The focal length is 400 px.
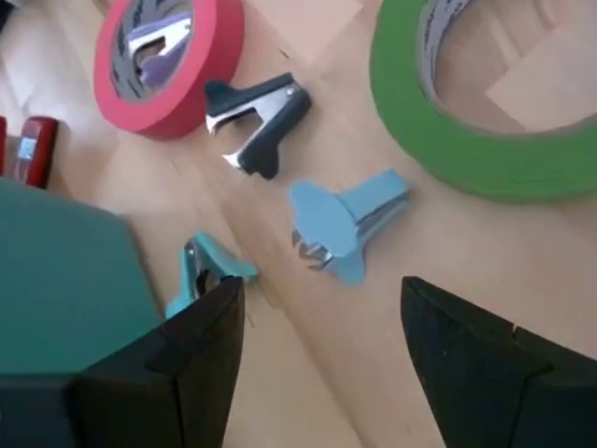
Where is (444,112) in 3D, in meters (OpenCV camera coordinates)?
(0.056, -0.043, 0.156)

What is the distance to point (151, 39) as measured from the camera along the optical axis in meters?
0.265

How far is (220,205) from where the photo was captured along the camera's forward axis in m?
0.240

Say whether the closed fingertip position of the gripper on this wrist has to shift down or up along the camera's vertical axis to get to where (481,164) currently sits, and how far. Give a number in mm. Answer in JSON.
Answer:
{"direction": "up", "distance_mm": 41}

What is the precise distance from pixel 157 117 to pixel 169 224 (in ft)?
0.222

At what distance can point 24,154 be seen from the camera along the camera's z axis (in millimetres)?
342

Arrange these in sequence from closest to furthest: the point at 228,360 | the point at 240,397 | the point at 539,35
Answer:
the point at 228,360
the point at 539,35
the point at 240,397

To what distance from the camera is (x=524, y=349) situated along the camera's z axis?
2.63 inches

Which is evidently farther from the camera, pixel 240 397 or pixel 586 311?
pixel 240 397

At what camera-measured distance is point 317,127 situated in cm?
21.2

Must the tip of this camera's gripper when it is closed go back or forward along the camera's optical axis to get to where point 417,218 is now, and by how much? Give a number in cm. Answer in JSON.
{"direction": "forward", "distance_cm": 7.1}

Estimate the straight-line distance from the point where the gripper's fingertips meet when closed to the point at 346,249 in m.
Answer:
0.044

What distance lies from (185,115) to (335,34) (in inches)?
3.89

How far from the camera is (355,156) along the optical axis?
200 millimetres

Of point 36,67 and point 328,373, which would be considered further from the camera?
point 36,67

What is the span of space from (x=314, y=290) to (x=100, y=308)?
0.377 feet

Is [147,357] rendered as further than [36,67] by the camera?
No

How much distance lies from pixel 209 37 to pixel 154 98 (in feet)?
0.169

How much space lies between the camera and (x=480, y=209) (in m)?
0.168

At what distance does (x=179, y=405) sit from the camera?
0.195ft

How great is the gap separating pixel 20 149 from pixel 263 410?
31.0 centimetres

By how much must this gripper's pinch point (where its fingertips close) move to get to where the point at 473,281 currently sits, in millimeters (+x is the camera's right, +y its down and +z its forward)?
(64, 4, 57)

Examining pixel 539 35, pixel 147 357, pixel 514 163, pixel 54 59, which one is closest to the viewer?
pixel 147 357

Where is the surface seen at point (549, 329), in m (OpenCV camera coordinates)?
(0.094, 0.039, 0.151)

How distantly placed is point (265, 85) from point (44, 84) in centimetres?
28.1

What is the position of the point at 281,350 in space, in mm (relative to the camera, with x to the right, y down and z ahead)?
(-9, 66, 208)

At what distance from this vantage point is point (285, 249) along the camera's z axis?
214 millimetres
